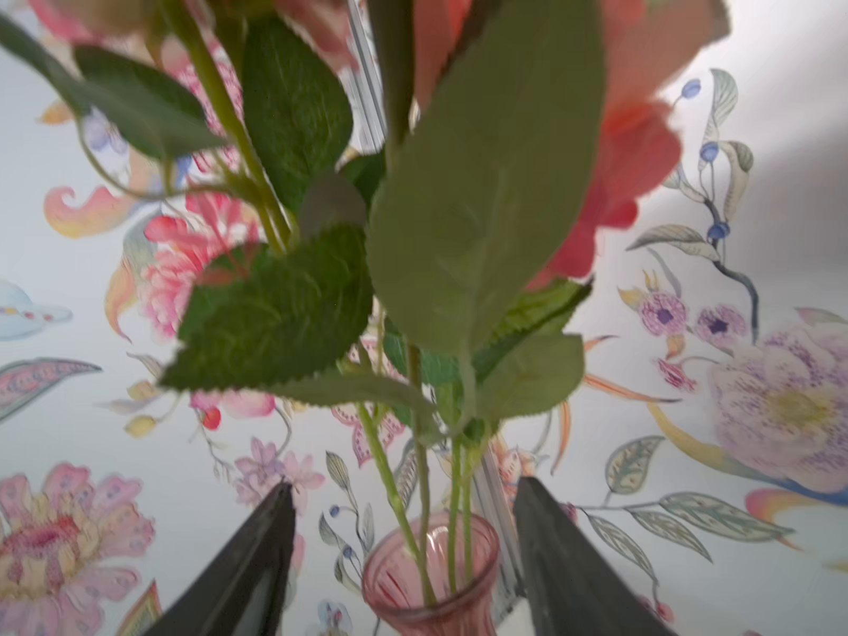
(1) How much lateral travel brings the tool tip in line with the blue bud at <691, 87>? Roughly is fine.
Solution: Right by 220 millimeters.
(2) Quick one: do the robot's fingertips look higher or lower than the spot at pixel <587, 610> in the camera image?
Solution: Higher.
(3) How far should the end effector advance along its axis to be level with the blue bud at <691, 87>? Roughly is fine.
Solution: 253 millimeters.
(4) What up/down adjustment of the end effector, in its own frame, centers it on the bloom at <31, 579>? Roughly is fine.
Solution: Down by 239 millimeters.
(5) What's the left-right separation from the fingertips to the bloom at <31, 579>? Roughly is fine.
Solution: Left by 314 millimeters.
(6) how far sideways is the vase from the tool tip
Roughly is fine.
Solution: Right by 30 millimeters.
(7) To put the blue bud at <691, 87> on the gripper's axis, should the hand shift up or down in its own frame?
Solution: Up.
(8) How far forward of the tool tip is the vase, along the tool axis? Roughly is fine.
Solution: 41 millimeters.
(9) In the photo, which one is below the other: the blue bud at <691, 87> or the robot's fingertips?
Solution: The robot's fingertips.
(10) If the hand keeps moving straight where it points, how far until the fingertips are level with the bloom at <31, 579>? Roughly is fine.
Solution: 106 millimeters.
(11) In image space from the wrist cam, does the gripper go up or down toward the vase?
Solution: Down.
